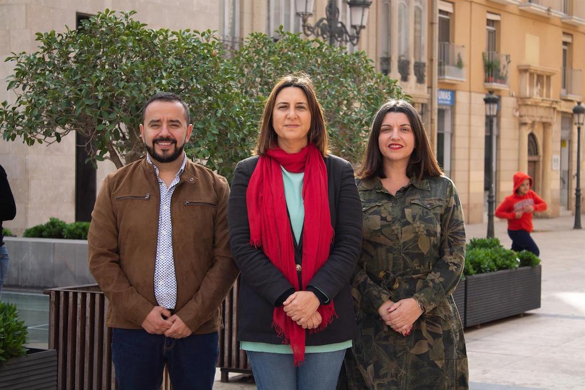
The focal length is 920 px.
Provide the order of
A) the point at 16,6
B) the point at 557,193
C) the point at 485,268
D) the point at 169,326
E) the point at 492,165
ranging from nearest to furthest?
the point at 169,326, the point at 485,268, the point at 16,6, the point at 492,165, the point at 557,193

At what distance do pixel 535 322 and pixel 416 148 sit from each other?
271 inches

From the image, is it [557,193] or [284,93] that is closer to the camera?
[284,93]

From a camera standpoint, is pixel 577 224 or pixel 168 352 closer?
pixel 168 352

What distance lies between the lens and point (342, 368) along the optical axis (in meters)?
4.77

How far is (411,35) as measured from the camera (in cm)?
3053

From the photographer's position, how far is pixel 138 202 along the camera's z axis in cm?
444

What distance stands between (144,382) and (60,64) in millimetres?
5389

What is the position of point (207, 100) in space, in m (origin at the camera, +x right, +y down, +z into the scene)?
(-0.82, -0.90, 8.81)

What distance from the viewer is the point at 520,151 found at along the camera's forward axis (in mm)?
35938

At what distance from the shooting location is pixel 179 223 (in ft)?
14.5

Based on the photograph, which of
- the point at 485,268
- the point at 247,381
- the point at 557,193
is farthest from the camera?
the point at 557,193

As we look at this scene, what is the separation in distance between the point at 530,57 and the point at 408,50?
8.63 metres

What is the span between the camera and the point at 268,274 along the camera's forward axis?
4.06 m

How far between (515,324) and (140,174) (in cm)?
741

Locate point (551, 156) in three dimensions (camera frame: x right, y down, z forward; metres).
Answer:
(10.82, -1.60, 38.34)

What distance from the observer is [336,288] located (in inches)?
162

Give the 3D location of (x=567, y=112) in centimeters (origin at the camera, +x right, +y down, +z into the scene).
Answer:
(1197, -359, 4003)

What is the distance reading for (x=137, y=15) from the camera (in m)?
17.8

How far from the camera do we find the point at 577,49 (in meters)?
40.9

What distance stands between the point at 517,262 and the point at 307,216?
25.5 feet

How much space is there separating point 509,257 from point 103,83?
5.50 metres
